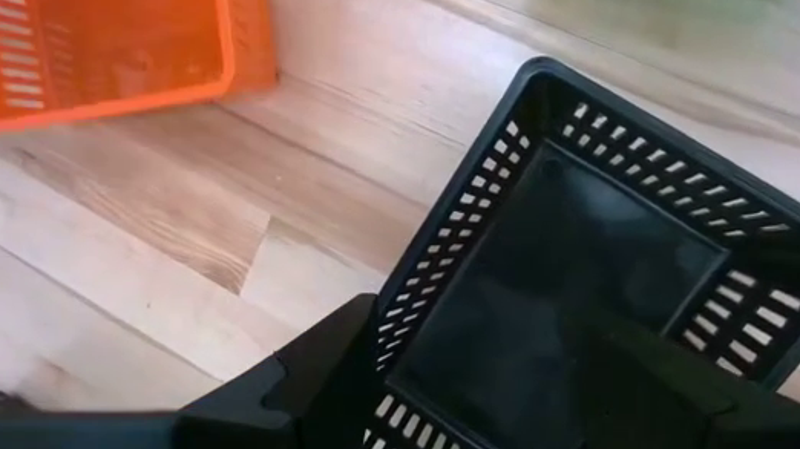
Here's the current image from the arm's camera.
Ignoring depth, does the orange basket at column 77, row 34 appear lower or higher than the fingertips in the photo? Higher
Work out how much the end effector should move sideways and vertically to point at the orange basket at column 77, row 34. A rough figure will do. Left by 185 millimeters; up by 61 millimeters
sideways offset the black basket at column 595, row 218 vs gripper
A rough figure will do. Right by 58 millimeters
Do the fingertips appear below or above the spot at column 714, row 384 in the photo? Above
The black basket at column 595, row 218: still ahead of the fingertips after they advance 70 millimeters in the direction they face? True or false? True
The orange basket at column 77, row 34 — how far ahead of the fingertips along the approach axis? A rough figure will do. Approx. 172 millimeters
